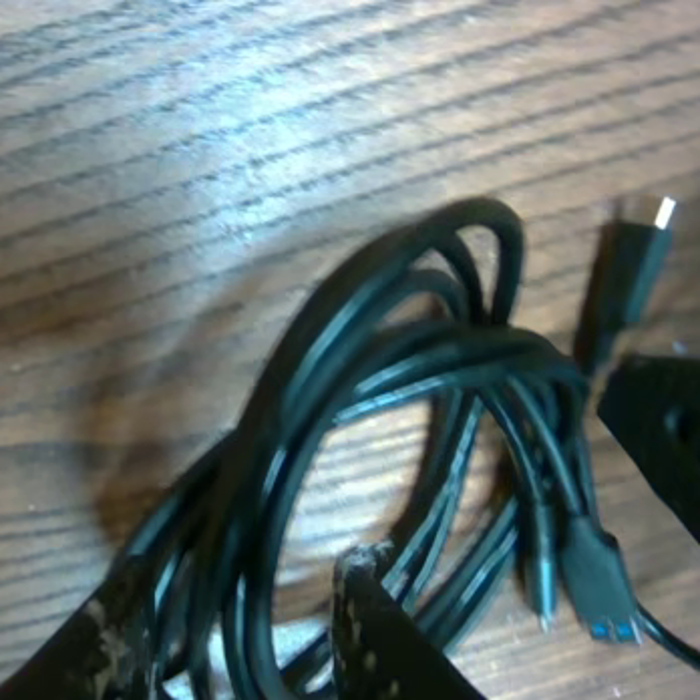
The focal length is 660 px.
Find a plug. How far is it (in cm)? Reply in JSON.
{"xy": [596, 574], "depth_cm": 16.3}
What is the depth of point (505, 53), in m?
0.144
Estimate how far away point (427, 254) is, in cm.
14.2
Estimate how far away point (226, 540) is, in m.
0.116
